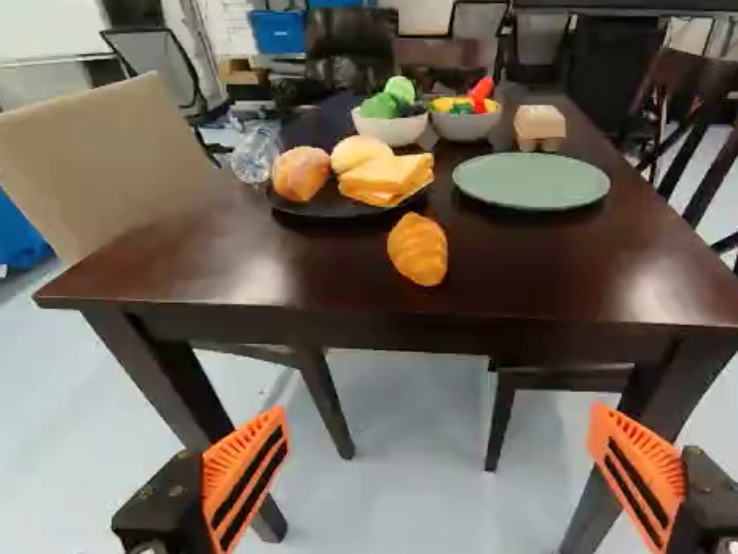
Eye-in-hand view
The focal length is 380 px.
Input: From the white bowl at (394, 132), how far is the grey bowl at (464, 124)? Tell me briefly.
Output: Somewhere around 5.8 inches.
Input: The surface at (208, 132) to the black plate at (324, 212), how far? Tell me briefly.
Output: Roughly 158.2 inches in a straight line.
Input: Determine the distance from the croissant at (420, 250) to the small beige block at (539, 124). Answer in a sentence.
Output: The distance is about 20.6 inches.
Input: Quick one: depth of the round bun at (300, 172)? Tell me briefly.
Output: Maybe 24.6 inches.
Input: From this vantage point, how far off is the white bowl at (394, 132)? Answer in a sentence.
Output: The depth is 32.4 inches.
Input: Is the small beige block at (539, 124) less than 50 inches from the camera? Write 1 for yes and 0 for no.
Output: 1
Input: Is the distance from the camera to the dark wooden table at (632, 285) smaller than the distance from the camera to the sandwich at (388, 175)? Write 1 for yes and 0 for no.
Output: 1
